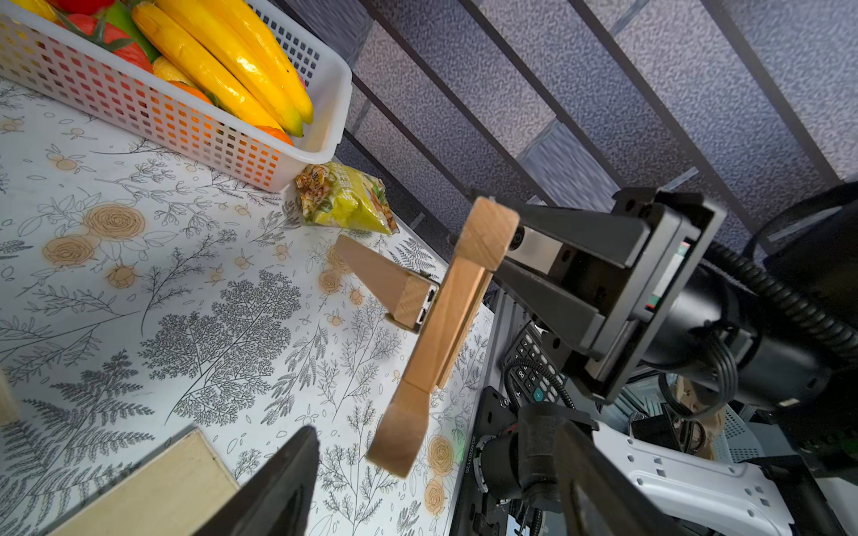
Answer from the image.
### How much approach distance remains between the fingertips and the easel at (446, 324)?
Roughly 3.6cm

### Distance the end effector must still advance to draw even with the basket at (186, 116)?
Roughly 26.4cm

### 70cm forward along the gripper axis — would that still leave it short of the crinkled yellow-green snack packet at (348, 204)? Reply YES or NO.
NO

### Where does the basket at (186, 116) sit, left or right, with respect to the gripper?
Left

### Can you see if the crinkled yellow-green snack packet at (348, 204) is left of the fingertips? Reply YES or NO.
YES

